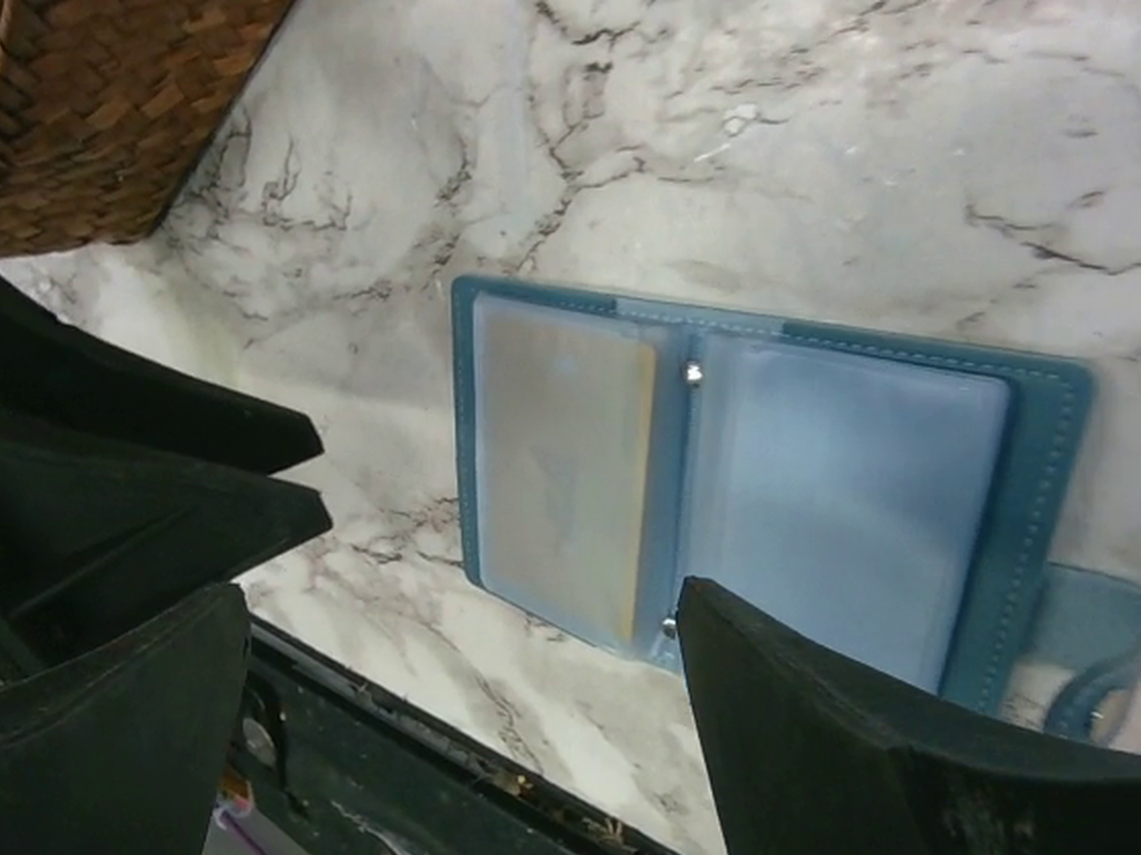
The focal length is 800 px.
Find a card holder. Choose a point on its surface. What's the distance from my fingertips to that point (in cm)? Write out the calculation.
Where the fingertips would meet: at (460, 600), depth ≈ 14.9 cm
Card holder: at (866, 480), depth ≈ 16.5 cm
Ahead = object depth − fingertip depth = 16.5 − 14.9 = 1.6 cm
Right of the fingertips ≈ 8.3 cm
Down from the fingertips ≈ -2.2 cm
Straight-line distance = √(ahead² + right² + down²) = √(1.6² + 8.3² + (-2.2)²) = 8.7 cm
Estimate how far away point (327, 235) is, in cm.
26.9
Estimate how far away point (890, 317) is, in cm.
16.1
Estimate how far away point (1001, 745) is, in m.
0.07
